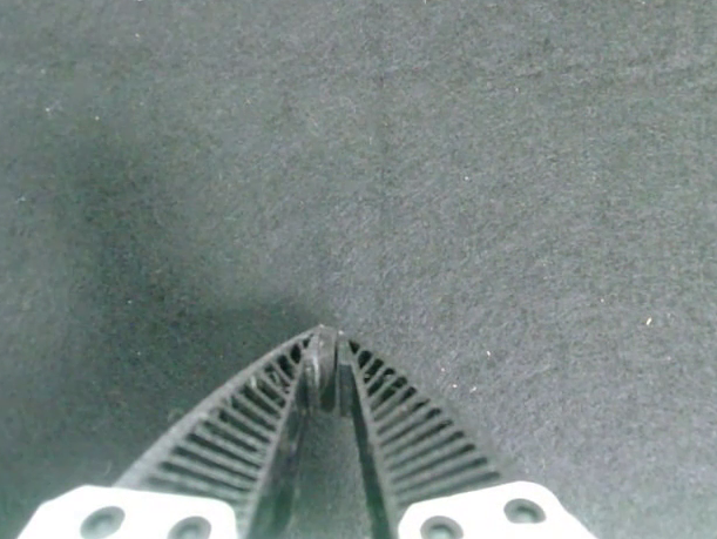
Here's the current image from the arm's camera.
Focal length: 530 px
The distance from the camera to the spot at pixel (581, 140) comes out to 18.8 centimeters.
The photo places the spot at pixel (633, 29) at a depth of 19.7 centimeters.
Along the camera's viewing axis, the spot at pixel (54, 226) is 19.4 centimeters out.
